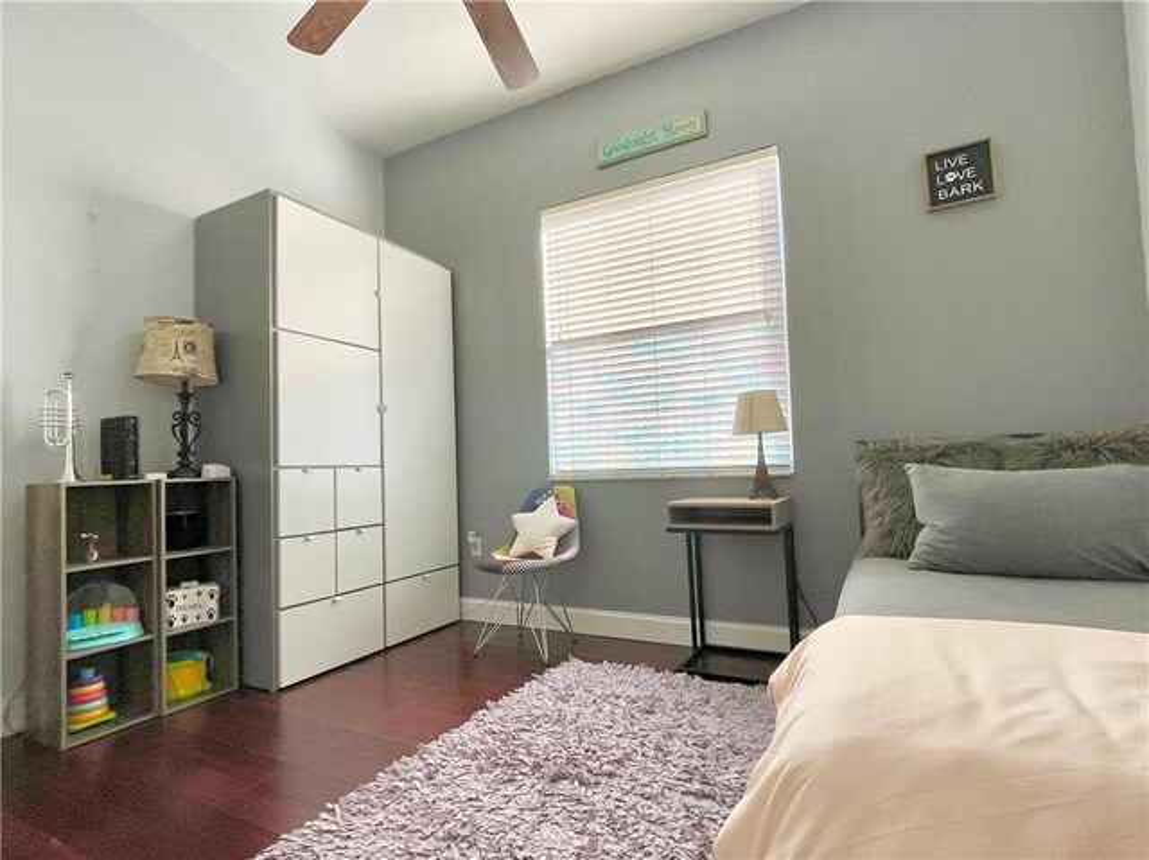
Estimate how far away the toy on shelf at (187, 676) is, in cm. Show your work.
Opposite edges: (187, 650), (187, 700)
Real span ≈ 21.6 cm
Apparent span = 700 − 650 = 50 px
Focal length ≈ 580 px
Depth = focal length × real span / apparent span = 580 × 21.6 / 50 = 250.6 cm
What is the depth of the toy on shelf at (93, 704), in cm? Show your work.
Opposite edges: (90, 667), (90, 728)
Real span ≈ 22.8 cm
Apparent span = 728 − 667 = 61 px
Depth = focal length × real span / apparent span = 580 × 22.8 / 61 = 216.8 cm
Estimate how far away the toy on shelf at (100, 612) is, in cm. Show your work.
Opposite edges: (65, 630), (144, 630)
Real span ≈ 30.8 cm
Apparent span = 144 − 65 = 79 px
Depth = focal length × real span / apparent span = 580 × 30.8 / 79 = 226.1 cm
